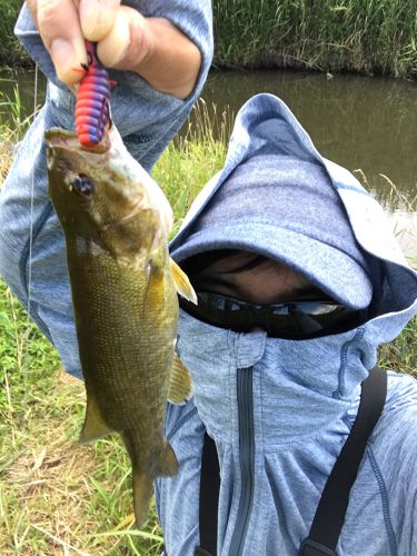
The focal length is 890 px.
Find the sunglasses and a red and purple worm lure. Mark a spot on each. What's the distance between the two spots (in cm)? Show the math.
Sunglasses: pixel (275, 316), depth ≈ 67.9 cm
Red and purple worm lure: pixel (92, 100), depth ≈ 50.3 cm
Offset across the image ≈ 17.5 cm
Depth offset = 67.9 - 50.3 = 17.6 cm
Straight-line distance = sqrt(offset across the image^2 + depth offset^2) = sqrt(17.5^2 + 17.6^2) = 24.8 cm
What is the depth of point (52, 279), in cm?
73.3
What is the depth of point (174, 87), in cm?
59.5
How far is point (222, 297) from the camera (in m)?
0.69
